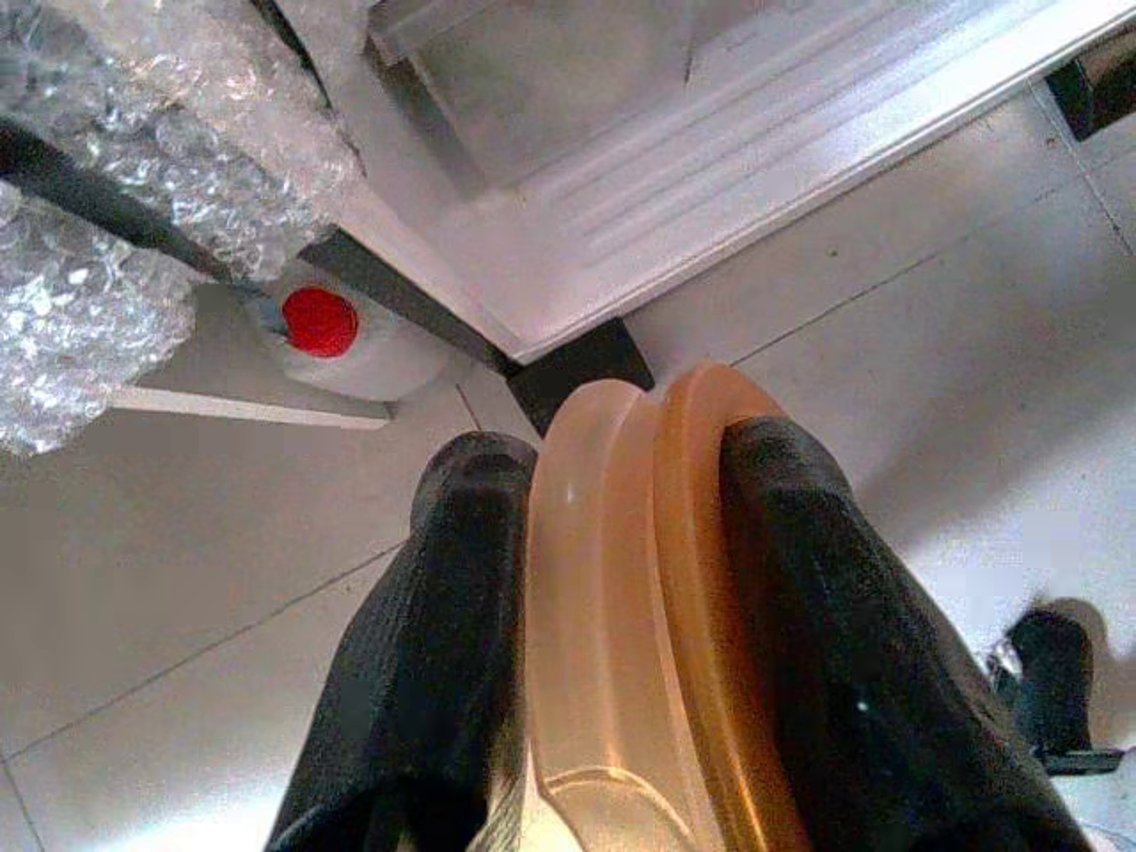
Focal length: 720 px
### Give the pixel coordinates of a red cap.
<329, 327>

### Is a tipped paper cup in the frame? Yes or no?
no

